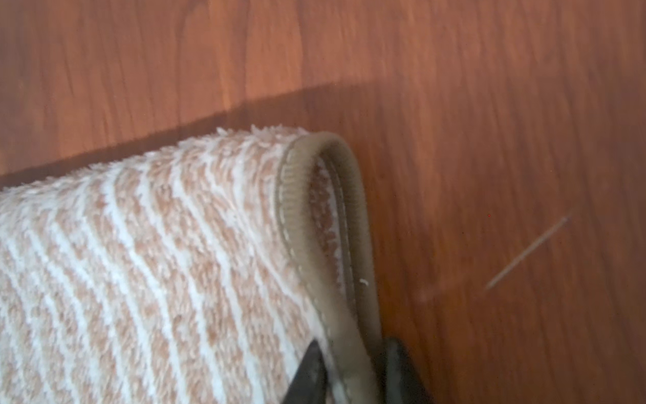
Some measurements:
<question>In this image, which is closer: the point at (13, 214) or the point at (633, 198)?
(a) the point at (13, 214)
(b) the point at (633, 198)</question>
<answer>b</answer>
<question>From the camera, how far is the cloth at (98, 299)?
(a) 5.0 in
(b) 10.9 in</question>
<answer>a</answer>
<question>I'd like the distance from the camera to the point at (444, 307).
(a) 3.7 in
(b) 1.8 in</question>
<answer>a</answer>
<question>The point at (395, 321) — depth?
(a) 3.9 in
(b) 1.9 in
(c) 0.9 in</question>
<answer>a</answer>
